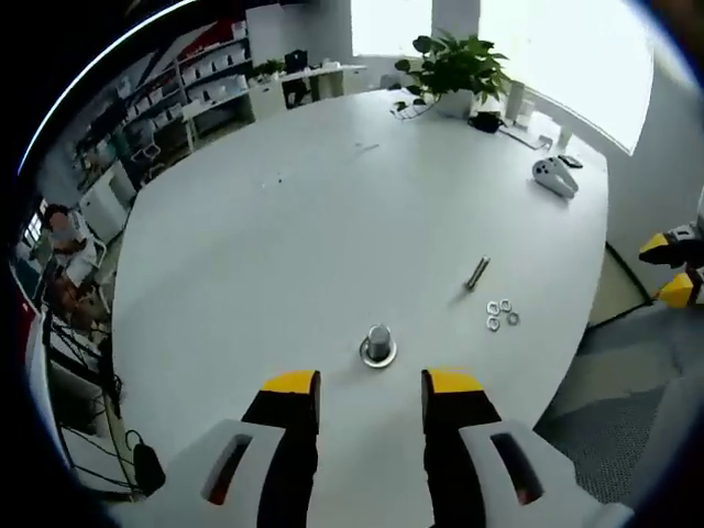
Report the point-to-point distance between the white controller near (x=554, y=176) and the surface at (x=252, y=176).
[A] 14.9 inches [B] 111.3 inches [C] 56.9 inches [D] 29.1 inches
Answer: D
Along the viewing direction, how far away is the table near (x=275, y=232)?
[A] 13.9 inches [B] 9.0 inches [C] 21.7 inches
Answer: A
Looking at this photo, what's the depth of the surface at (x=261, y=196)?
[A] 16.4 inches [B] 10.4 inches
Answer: A
